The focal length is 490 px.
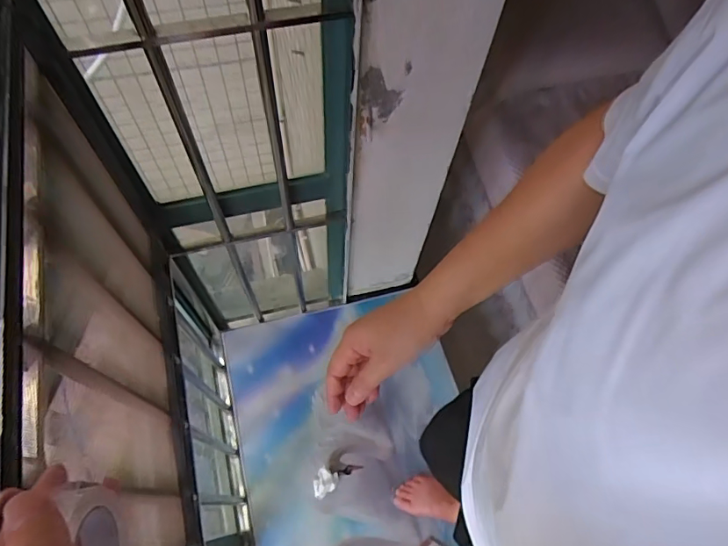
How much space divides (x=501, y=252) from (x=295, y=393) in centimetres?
102.3

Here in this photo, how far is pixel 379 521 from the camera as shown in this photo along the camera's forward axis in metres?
1.222

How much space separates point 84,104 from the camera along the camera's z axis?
635 millimetres

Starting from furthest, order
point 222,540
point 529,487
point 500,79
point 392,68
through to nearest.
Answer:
point 500,79 > point 222,540 > point 392,68 > point 529,487

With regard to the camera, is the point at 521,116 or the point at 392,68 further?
the point at 521,116

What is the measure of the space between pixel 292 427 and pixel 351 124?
0.819m

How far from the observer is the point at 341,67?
0.707m

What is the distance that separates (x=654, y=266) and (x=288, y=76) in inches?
66.57

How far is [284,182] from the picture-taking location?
91.1 cm

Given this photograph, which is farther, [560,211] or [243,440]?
[243,440]

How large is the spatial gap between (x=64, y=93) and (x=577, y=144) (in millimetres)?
578

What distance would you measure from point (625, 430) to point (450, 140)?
795mm

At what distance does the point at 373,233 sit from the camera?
117.9cm

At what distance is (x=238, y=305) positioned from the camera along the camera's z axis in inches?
56.09

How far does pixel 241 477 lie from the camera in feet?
4.108

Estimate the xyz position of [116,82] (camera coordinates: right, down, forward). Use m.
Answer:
(-0.322, -0.248, 0.639)

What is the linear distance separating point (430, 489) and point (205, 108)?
1849mm

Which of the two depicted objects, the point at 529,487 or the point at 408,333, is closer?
the point at 529,487

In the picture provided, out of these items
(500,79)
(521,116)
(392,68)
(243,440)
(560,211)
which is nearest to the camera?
(560,211)

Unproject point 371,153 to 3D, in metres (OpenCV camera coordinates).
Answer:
(0.014, -0.220, 0.904)

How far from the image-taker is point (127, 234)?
2.520 ft

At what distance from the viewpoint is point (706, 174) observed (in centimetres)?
20.1

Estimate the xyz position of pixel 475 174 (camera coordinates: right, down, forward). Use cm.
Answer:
(38.3, -33.9, 169.1)
